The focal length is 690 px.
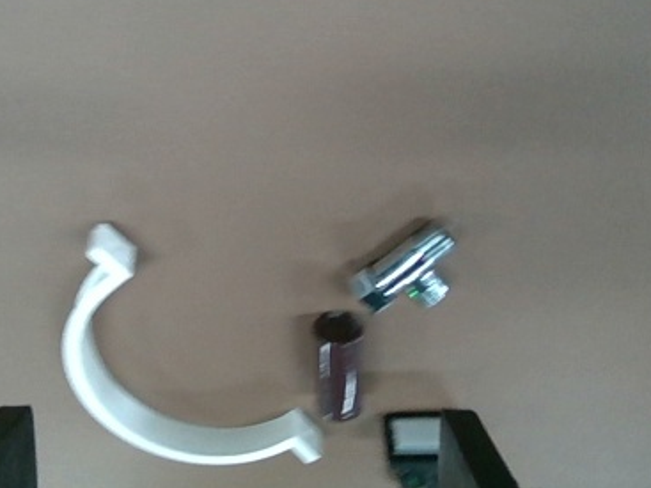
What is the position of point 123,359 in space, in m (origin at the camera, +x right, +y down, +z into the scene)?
(-0.126, 0.071, 0.426)

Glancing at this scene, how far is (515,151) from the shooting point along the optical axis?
35.9 cm

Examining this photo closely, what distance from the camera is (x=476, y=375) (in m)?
0.44

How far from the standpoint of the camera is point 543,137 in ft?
1.17

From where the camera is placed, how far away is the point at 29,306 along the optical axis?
0.40m

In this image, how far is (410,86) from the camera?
33.8 centimetres

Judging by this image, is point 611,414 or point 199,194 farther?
point 611,414

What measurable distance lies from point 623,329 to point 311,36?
257 millimetres

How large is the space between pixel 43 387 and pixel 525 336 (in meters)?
0.30

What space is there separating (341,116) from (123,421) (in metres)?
0.23

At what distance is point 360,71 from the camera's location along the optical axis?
333mm

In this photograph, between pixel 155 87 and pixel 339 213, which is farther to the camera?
pixel 339 213

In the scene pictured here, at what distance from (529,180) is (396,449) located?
18.6cm

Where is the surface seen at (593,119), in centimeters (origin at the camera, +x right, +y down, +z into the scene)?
(13.5, -6.3, 35.1)

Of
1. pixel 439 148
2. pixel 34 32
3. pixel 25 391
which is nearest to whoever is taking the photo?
pixel 34 32

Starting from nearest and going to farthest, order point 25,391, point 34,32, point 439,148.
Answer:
point 34,32
point 439,148
point 25,391

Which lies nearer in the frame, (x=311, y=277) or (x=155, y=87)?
(x=155, y=87)

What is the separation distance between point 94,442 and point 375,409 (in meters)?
0.19

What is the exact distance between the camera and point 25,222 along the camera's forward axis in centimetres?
37.2

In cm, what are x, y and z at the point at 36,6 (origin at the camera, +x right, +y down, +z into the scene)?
(-13.7, -11.3, 30.9)

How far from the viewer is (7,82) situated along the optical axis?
1.079 feet

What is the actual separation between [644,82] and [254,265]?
0.732 ft

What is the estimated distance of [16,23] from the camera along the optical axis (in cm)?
31.3
